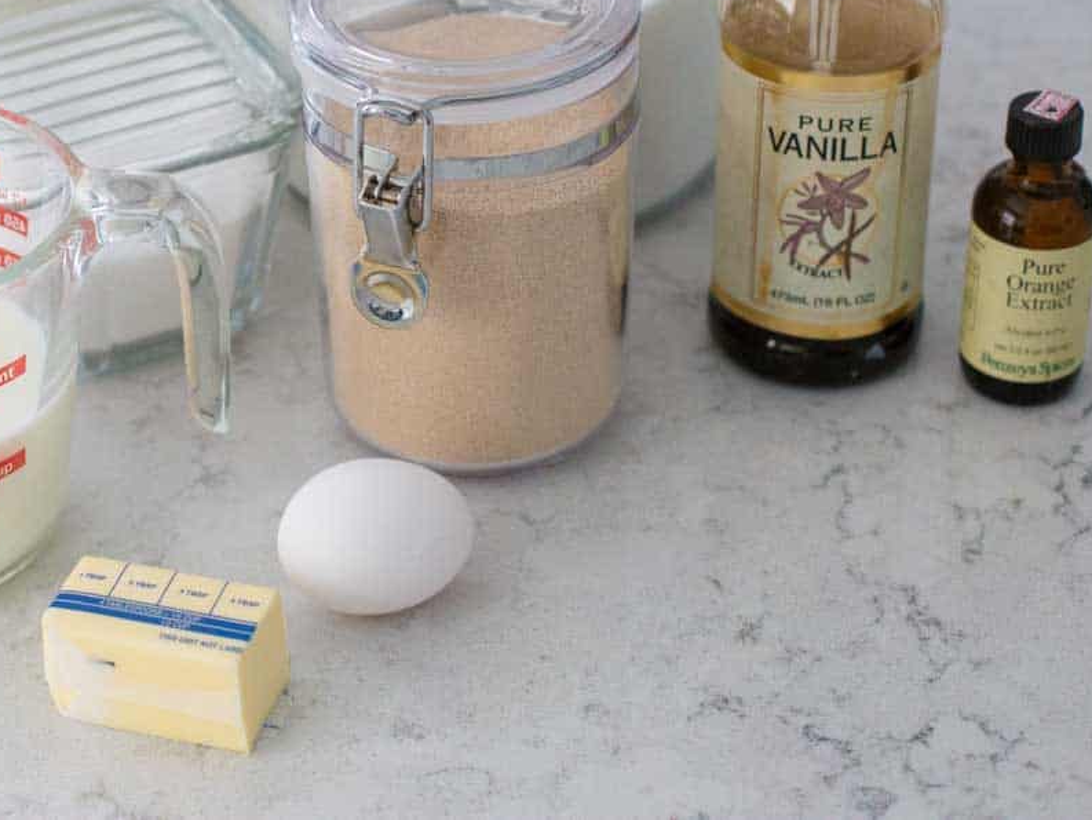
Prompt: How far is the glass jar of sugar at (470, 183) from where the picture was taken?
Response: 88.7cm

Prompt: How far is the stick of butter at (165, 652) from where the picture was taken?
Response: 84.0cm

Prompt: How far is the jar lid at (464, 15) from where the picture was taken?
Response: 94.2cm

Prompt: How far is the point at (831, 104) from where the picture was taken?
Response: 90.8cm

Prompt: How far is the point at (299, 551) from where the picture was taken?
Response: 87.9cm

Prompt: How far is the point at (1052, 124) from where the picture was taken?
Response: 89.4cm

